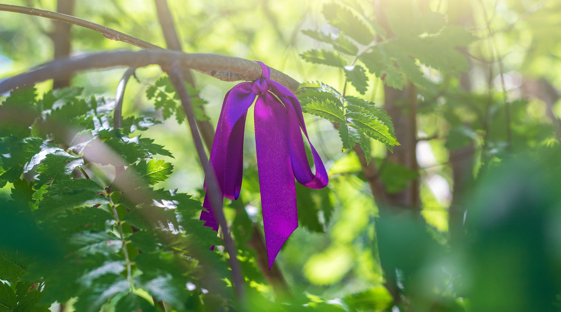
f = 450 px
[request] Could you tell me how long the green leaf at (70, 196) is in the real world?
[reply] ~0.055 m
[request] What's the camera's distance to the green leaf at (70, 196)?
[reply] ~0.369 m
